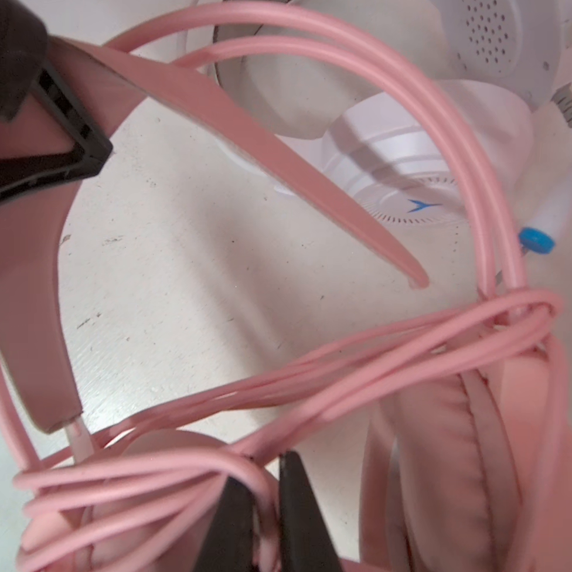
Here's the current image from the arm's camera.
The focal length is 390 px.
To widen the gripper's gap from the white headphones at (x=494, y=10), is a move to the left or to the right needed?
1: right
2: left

2

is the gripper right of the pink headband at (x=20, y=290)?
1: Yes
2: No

1

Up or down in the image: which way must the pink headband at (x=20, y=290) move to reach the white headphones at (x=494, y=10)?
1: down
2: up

2

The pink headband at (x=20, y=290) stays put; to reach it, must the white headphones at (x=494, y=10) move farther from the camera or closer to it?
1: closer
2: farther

1

